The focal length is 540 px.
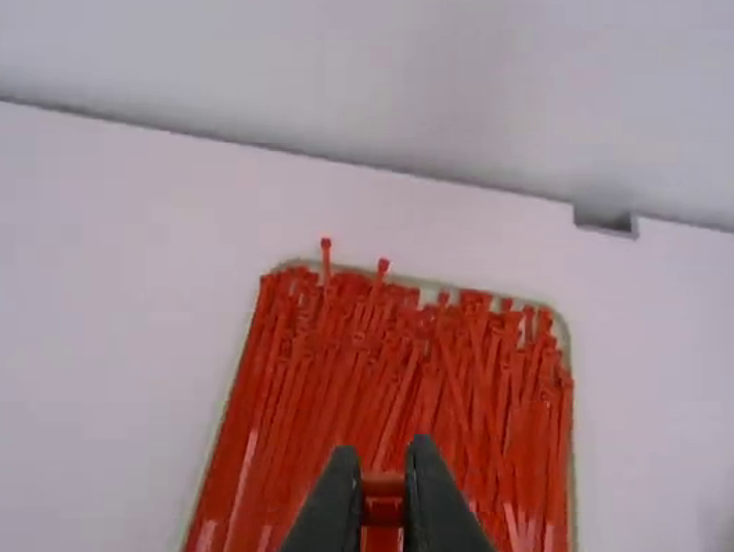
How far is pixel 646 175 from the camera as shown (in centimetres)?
52.5

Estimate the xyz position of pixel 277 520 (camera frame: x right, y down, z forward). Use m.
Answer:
(-0.059, 0.161, 0.358)

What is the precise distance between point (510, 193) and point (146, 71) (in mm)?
377

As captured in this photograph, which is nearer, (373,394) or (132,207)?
(373,394)

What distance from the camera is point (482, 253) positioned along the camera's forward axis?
0.502 metres

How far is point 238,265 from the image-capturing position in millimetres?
472

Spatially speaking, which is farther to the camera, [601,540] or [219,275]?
[219,275]

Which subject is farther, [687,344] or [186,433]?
[687,344]

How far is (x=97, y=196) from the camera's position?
50.0 cm

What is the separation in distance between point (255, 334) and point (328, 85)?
0.241 m

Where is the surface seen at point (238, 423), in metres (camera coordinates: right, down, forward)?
(-0.092, 0.106, 0.391)

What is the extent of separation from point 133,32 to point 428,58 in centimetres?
26.7

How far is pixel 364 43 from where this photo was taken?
460mm

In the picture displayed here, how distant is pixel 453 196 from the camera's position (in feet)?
1.763

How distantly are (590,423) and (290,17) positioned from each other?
1.353 ft

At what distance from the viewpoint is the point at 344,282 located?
45.6 centimetres

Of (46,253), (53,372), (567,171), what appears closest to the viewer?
(53,372)

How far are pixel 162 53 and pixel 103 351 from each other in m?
0.277

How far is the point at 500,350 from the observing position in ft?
1.427

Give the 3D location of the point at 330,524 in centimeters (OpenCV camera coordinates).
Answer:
(-0.4, 3.0, 6.5)

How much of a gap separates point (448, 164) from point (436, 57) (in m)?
0.123

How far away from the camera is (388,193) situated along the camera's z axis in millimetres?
532

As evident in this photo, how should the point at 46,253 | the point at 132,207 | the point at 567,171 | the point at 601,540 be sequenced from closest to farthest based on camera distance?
the point at 601,540 → the point at 46,253 → the point at 132,207 → the point at 567,171
